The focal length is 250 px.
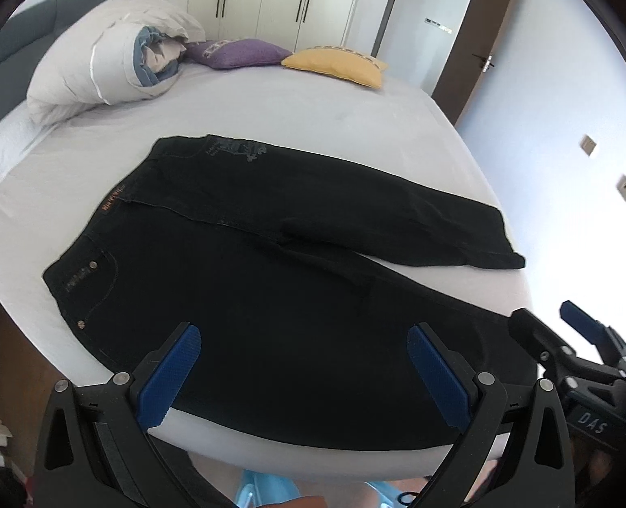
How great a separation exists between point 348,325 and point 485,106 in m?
2.186

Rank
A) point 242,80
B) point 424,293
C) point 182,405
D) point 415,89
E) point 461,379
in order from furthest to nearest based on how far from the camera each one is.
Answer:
point 415,89
point 242,80
point 424,293
point 182,405
point 461,379

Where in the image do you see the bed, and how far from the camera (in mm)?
[295, 113], 550 mm

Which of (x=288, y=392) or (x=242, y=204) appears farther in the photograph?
(x=242, y=204)

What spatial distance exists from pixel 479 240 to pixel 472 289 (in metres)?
0.107

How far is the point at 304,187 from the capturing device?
357 millimetres

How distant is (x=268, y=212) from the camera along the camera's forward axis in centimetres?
31.7

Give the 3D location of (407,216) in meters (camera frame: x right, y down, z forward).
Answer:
(0.143, -0.057, 0.362)

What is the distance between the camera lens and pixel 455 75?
64.58 inches

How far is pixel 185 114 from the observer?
18.96 inches

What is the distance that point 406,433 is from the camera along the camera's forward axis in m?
0.194

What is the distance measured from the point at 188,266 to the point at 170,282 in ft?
0.091

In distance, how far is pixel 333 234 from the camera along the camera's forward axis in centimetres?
31.2

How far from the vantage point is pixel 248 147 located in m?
0.390

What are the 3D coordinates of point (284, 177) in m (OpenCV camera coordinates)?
(-0.042, -0.114, 0.362)

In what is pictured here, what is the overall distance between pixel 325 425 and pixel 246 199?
11.09 inches

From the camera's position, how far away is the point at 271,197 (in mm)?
333

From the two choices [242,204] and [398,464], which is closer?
[398,464]
